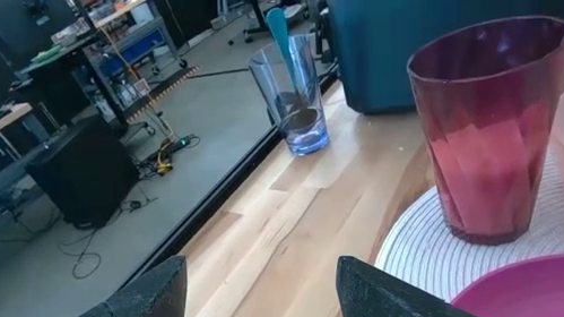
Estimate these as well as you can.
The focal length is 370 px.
Operator: Move the end effector until it points at the tumbler at [466, 91] — how far in each direction, sideways and vertical?
Robot: You'd go 0.135 m to the right and 0.046 m up.
Operator: What's the forward offset of the tumbler at [466, 91] from the fingertips along the tool axis?
Robot: Roughly 0.138 m.
